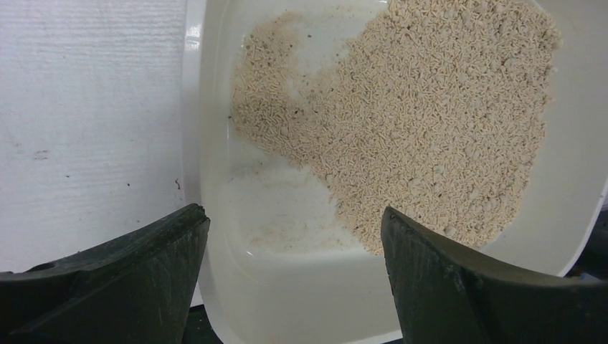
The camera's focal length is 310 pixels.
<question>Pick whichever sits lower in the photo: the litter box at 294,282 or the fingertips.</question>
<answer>The litter box at 294,282.</answer>
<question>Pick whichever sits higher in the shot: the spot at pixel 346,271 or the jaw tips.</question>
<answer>The jaw tips.</answer>
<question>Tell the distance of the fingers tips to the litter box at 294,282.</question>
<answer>5.8 inches.</answer>
